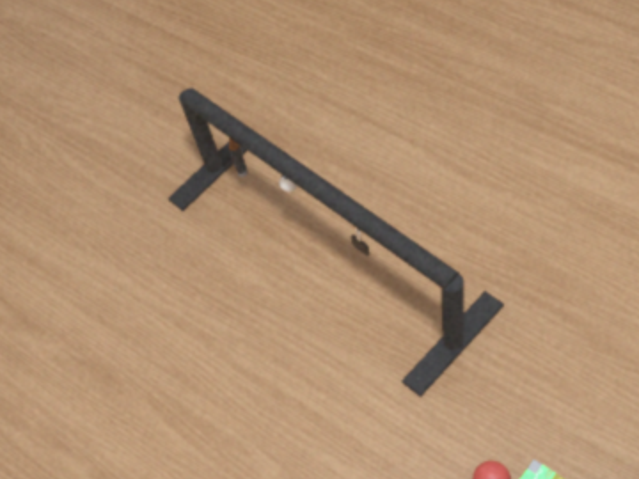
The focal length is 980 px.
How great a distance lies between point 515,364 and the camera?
119.8 centimetres

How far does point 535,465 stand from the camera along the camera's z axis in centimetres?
106.6

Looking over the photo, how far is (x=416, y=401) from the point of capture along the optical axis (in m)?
1.189

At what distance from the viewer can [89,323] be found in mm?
1302

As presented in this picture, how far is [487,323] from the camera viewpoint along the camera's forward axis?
1225mm

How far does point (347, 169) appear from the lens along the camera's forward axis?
4.519ft

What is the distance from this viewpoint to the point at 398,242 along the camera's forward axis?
110.0cm

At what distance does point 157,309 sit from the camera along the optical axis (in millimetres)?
1300
